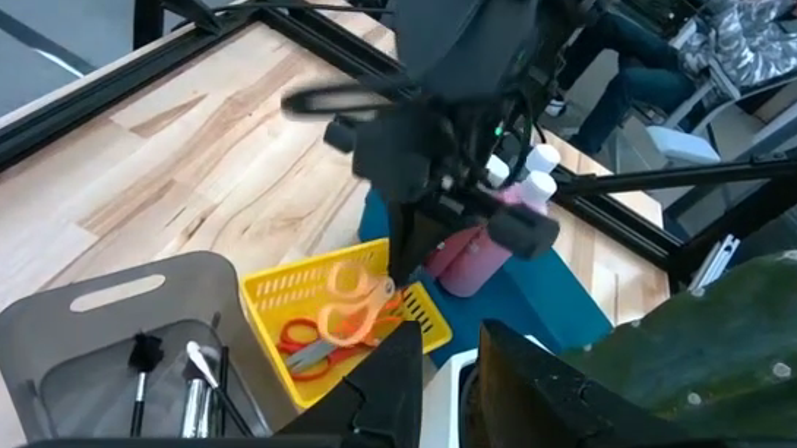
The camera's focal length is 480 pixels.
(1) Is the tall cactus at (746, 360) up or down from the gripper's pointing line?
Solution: Down
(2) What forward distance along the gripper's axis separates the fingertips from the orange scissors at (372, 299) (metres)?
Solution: 0.301 metres
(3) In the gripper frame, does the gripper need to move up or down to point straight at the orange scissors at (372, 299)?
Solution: Down
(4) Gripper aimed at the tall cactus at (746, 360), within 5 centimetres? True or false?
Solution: False
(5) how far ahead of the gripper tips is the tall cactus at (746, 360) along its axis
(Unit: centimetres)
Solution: 5.0 centimetres
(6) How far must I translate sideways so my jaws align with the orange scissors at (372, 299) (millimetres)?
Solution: 48 millimetres left
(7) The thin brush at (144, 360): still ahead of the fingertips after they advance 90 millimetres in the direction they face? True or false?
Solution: True
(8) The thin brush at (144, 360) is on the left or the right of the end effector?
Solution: Left
